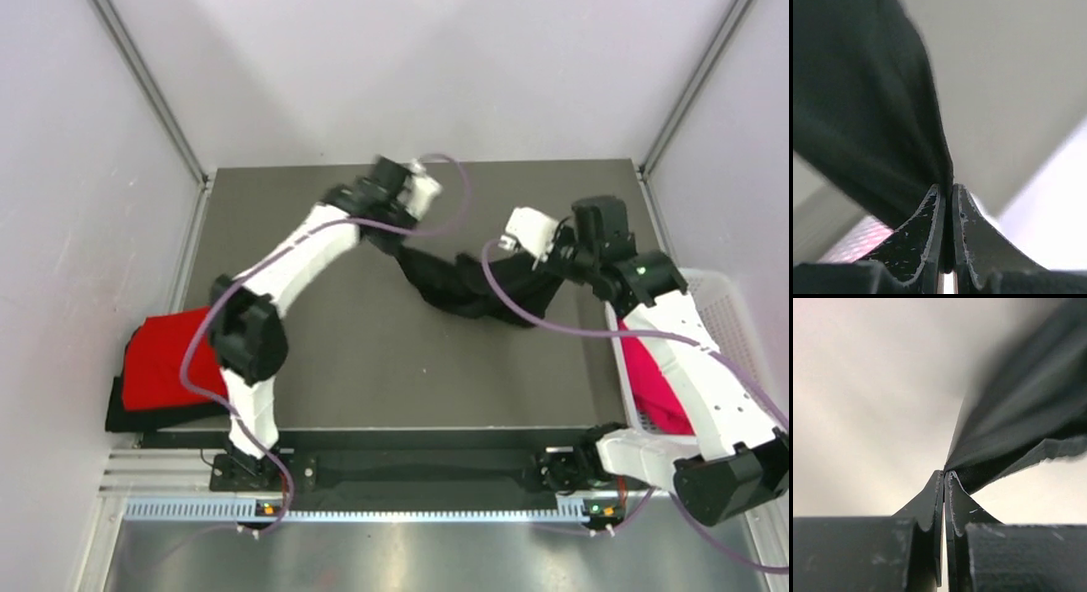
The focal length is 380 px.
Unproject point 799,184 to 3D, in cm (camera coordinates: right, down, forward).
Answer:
(-13.4, 3.6, 36.4)

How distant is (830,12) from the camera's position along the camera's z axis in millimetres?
248

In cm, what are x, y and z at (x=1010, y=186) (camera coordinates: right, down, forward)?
(10.3, 5.8, 54.6)

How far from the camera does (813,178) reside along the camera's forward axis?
0.37m

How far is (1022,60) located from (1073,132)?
0.18 metres

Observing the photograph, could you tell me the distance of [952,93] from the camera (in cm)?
44.0

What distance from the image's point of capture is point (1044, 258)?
0.52m

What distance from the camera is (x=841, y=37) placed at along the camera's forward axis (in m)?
0.24

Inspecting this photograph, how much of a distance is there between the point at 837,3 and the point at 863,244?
0.809 ft

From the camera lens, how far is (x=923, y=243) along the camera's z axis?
8.6 cm

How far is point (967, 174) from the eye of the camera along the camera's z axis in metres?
0.49

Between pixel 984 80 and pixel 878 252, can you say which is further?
pixel 984 80

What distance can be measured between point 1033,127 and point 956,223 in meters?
0.46

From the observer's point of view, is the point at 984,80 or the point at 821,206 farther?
the point at 984,80

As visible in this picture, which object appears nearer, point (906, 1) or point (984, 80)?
point (906, 1)

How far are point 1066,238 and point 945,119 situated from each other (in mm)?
254

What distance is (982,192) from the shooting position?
51.4 centimetres

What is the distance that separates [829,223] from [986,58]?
0.26 metres

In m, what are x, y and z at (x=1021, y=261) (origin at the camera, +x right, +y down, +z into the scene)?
(0.016, 0.023, 0.075)

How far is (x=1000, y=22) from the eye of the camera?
0.45 meters

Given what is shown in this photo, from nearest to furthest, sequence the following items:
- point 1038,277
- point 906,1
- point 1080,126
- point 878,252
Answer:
point 1038,277
point 878,252
point 906,1
point 1080,126

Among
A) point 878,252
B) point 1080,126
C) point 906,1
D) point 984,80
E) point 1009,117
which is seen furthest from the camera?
point 1080,126

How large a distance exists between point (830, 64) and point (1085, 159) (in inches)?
19.69
